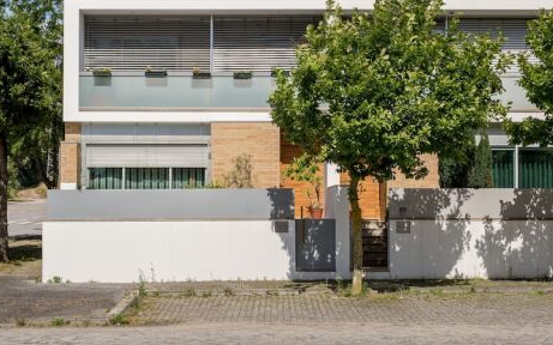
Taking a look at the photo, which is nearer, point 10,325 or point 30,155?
point 10,325

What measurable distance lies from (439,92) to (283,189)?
16.3ft

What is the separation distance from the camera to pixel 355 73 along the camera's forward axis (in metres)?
16.2

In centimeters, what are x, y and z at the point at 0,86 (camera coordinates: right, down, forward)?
(-655, -204, 2151)

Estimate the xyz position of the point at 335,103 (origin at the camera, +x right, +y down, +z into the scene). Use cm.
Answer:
(109, -128, 1649)

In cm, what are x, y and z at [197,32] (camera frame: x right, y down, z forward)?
(-220, -389, 2492)

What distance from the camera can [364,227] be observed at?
21.8 m

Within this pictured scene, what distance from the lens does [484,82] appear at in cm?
1700

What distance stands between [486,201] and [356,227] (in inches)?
161

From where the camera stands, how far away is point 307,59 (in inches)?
653

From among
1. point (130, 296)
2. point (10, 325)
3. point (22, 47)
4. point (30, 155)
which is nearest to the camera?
point (10, 325)

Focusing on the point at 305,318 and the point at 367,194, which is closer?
the point at 305,318

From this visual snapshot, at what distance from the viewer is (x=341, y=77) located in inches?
652

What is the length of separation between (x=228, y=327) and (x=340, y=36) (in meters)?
5.84

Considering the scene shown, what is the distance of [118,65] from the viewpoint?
81.9ft

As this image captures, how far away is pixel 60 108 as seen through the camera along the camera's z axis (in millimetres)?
26635

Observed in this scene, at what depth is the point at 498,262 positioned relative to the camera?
66.6ft

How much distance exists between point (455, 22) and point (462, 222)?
17.2 feet

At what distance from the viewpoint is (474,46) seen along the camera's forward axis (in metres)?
16.9

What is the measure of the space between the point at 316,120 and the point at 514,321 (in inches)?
204

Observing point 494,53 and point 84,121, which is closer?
point 494,53

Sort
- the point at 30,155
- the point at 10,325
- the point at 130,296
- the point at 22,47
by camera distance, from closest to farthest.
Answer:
the point at 10,325, the point at 130,296, the point at 22,47, the point at 30,155

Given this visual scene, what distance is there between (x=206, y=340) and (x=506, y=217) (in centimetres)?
992
